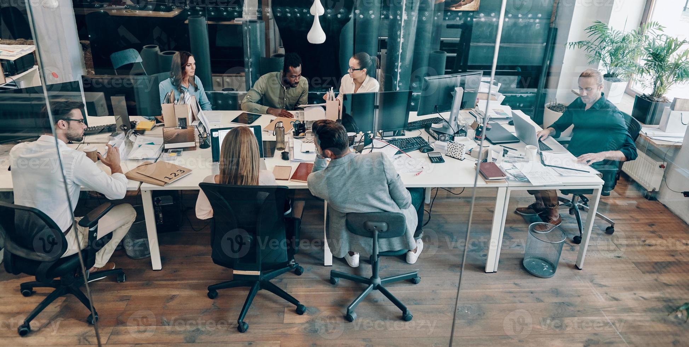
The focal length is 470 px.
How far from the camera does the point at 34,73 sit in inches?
84.1

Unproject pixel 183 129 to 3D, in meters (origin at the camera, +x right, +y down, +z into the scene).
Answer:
(-1.06, -0.29, 3.06)

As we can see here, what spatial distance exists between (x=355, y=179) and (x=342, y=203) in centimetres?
15

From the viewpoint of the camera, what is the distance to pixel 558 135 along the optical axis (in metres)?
2.80

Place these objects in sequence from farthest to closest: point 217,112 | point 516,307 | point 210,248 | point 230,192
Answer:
1. point 217,112
2. point 210,248
3. point 516,307
4. point 230,192

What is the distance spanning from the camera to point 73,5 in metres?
3.92

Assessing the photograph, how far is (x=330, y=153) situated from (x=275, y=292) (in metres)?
0.89

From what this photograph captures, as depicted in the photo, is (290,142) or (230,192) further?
(290,142)

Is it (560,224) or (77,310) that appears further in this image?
(560,224)

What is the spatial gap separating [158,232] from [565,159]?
2.70 meters

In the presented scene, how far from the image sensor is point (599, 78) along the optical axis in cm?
224

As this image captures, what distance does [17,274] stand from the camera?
250 centimetres

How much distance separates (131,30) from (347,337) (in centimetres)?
322

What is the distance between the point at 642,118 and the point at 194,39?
11.5 ft

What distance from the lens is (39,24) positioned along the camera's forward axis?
3.16m

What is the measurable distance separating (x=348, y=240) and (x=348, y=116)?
94 centimetres

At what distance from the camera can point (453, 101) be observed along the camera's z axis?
331 cm

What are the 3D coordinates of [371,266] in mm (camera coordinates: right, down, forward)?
(167, 572, 2861)

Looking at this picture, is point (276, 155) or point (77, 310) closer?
point (77, 310)

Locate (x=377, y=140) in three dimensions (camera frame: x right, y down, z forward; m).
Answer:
(0.23, -0.23, 3.21)

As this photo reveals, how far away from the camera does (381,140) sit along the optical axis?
3.22m

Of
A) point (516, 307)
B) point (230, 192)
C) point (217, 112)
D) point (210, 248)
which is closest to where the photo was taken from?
point (230, 192)

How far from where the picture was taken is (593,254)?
3.01 m
